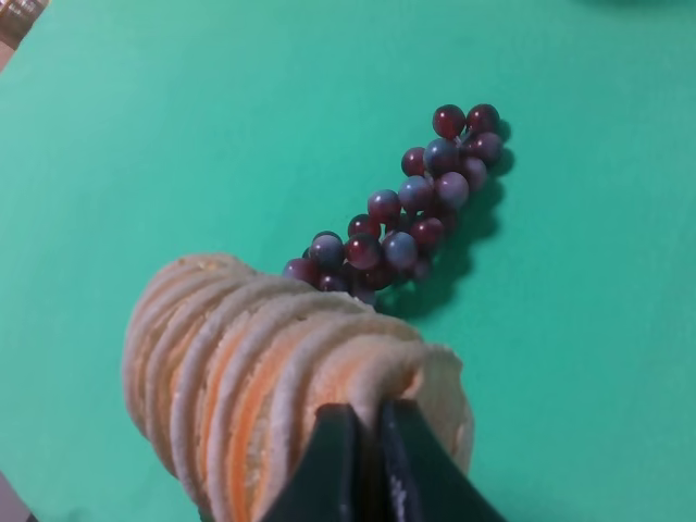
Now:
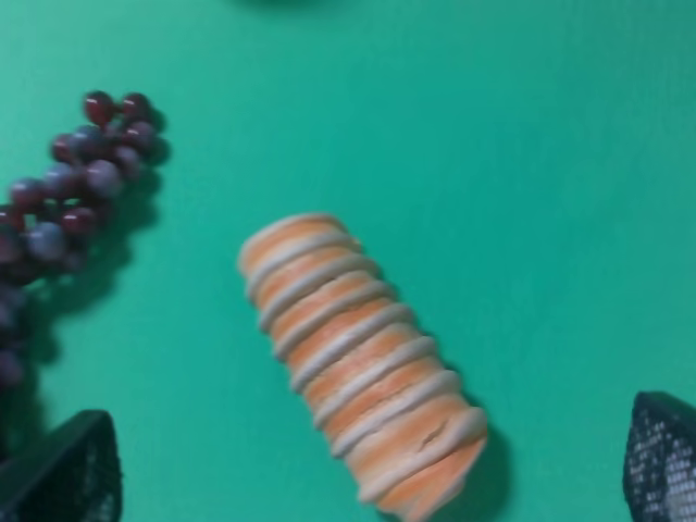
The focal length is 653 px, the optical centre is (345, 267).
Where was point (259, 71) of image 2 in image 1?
[616, 73]
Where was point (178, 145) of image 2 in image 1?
[521, 154]
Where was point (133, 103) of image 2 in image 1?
[480, 116]
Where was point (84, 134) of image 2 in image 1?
[436, 148]
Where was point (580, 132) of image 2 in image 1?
out of view
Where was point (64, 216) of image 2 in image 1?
[415, 227]
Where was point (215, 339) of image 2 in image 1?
[561, 360]
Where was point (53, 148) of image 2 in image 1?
[408, 162]
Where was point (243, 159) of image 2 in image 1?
[595, 169]
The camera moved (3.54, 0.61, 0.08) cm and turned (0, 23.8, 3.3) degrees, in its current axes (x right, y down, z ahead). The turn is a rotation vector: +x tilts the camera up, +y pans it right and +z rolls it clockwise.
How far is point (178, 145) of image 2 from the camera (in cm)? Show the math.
Match in image 1: (521, 154)
Lens distortion: small
Corrected for the turn = (521, 154) rotated by (0, -23.8, -3.3) degrees = (238, 154)
Parallax in x = 238 − 178 = 60 px
Pixels from centre = 238 − 345 = -107 px
Depth = (focal length × move right − pixels from centre × move ahead) / parallax = (653 × 3.54 − (-107) × 0.08) / 60 = (2311.62 − (-8.56)) / 60 = 2320.18 / 60 = 38.7 cm
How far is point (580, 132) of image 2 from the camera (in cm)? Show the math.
Match in image 1: out of view, so can't triangulate
Depth by eye ≈ 34.1 cm
